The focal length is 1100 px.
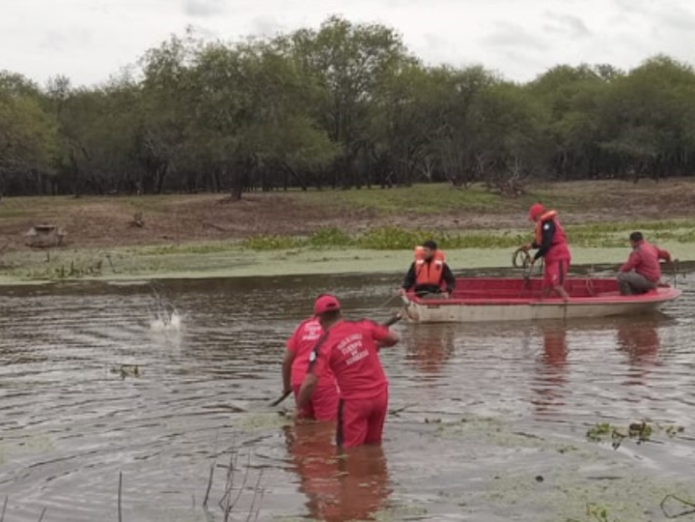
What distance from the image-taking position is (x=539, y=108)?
7837 cm

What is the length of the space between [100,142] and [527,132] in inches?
1154

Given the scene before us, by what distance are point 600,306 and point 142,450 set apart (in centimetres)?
1058

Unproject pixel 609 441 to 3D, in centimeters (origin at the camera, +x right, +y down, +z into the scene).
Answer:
(247, 169, 1041)

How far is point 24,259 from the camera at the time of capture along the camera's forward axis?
36689 millimetres

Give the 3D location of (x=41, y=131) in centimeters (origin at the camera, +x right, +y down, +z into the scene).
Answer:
(-1597, -672, 5743)

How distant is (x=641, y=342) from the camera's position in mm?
16539

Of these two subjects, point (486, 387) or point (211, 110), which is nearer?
point (486, 387)

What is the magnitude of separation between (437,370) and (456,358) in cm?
106

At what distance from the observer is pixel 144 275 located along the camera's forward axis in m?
30.8

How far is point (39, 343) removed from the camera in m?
18.2

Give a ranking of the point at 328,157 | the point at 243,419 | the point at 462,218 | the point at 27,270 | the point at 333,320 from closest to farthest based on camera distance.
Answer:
the point at 333,320 < the point at 243,419 < the point at 27,270 < the point at 462,218 < the point at 328,157

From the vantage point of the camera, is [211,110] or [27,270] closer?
[27,270]

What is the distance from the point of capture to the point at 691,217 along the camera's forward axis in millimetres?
52488

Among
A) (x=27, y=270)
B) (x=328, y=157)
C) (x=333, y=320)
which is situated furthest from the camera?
(x=328, y=157)

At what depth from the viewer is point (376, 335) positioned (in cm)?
974

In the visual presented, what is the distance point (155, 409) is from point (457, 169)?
59.8m

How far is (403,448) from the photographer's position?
10.4m

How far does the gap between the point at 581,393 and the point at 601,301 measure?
21.6ft

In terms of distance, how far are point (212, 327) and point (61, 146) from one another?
55.5 meters

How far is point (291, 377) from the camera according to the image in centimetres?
1128

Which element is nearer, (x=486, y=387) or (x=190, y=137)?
(x=486, y=387)

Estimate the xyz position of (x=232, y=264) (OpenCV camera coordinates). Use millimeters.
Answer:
(-3544, 104, 33908)
